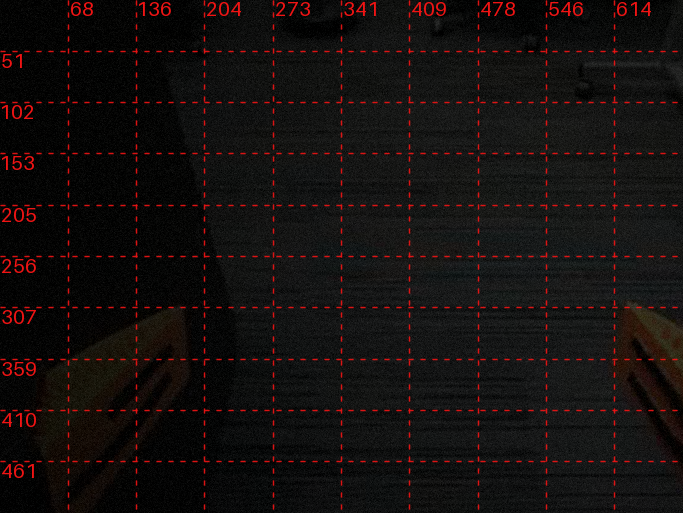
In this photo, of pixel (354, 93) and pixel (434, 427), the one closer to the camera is pixel (434, 427).
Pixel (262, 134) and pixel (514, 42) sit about 1.05 m from each other.
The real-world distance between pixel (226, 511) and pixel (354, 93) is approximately 1.32 m.
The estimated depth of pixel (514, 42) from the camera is 2.07 m.
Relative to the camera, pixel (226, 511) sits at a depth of 1.01 m.
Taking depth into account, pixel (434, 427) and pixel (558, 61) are 1.47 m apart.
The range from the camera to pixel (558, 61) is 1.95 m.
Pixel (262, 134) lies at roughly 1.74 m from the camera.
